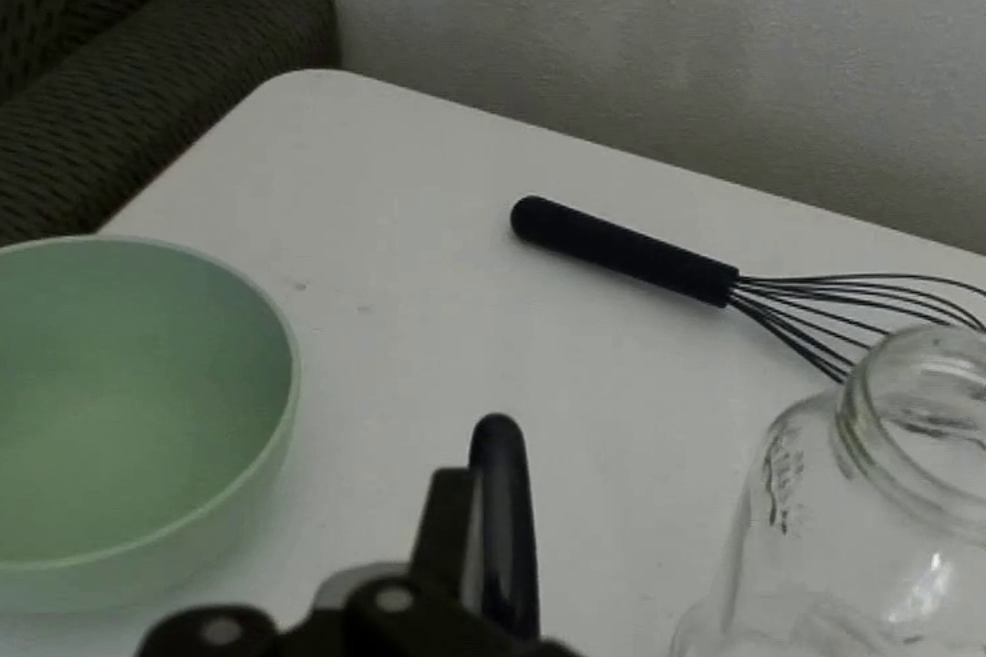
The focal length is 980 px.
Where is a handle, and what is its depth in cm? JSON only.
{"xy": [548, 224], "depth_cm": 50.5}
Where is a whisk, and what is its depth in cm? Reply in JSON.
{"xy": [826, 313], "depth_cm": 50.4}
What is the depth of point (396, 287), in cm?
47.8
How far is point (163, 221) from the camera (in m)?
0.490
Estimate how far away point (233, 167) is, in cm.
52.9
